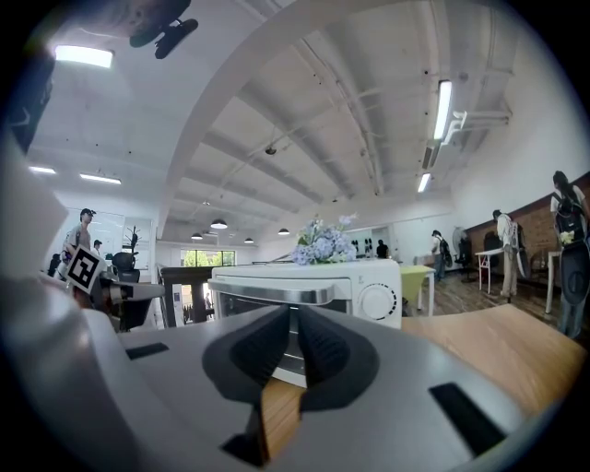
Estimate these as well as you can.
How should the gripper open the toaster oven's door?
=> Grip the handle and pull gently.
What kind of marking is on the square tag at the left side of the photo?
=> It has a blocky black and white pattern, like a fiducial marker.
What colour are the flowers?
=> The flowers are a pale bluish purple.
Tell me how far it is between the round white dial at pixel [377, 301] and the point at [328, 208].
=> 636 centimeters
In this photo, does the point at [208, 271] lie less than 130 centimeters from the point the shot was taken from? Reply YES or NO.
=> YES
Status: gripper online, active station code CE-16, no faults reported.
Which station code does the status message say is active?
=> The active station code is CE-16.
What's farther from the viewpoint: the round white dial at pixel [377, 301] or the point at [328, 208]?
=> The point at [328, 208]
